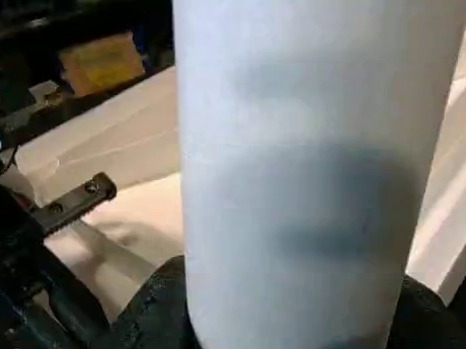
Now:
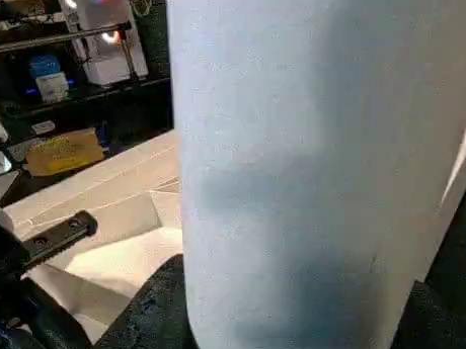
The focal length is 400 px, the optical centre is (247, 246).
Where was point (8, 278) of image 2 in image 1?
[21, 252]
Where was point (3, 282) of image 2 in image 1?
[17, 256]
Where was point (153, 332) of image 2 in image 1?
on the gripper
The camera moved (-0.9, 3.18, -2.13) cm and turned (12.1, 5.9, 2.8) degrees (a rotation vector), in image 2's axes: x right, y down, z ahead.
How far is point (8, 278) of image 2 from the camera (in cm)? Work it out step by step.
Match in image 1: (21, 252)
Lens distortion: small
With the camera's turn undone = (21, 252) rotated by (-12.1, -5.9, -2.8) degrees = (-42, 355)
Parallax in y = 355 - 278 = 77 px
Pixels from centre = 355 - 246 = 109 px
Depth = (focal length * move down - pixels from centre * move ahead) / parallax = (400 * 3.18 - 109 * (-2.13)) / 77 = (1272 - (-232.17)) / 77 = 1504.17 / 77 = 19.5 cm
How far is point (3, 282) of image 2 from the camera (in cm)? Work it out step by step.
Match in image 1: (17, 256)
Lens distortion: small
With the camera's turn undone = (17, 256) rotated by (-12.1, -5.9, -2.8) degrees = (-47, 360)
Parallax in y = 360 - 282 = 78 px
Pixels from centre = 360 - 246 = 114 px
Depth = (focal length * move down - pixels from centre * move ahead) / parallax = (400 * 3.18 - 114 * (-2.13)) / 78 = (1272 - (-242.82)) / 78 = 1514.82 / 78 = 19.4 cm
